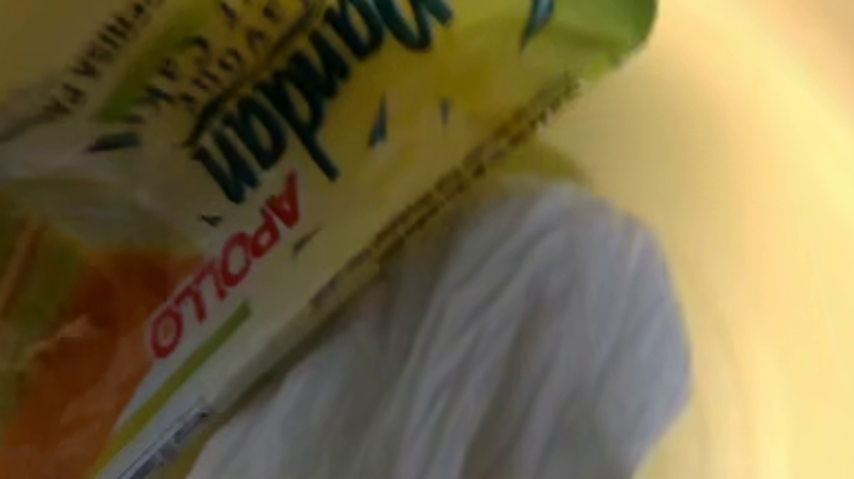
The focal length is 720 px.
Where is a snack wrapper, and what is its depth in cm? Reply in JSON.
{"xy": [180, 198], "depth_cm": 9.6}
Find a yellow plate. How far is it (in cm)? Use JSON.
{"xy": [835, 134], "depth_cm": 9.8}
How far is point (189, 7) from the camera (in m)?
0.085
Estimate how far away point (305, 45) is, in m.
0.090
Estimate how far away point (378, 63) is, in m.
0.089
